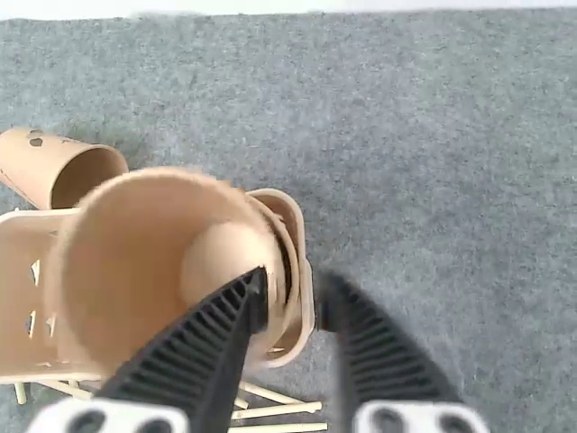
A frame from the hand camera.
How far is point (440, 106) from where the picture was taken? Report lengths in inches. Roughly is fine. Point (440, 106) sits about 14 inches away.
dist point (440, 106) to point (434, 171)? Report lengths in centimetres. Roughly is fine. I'd say 6 centimetres.
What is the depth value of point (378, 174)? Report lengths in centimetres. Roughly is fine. Maybe 34 centimetres.
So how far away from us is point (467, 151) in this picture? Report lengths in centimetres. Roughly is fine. Close to 34 centimetres.
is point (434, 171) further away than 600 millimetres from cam no
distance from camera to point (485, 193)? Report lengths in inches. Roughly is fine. It's 13 inches away.
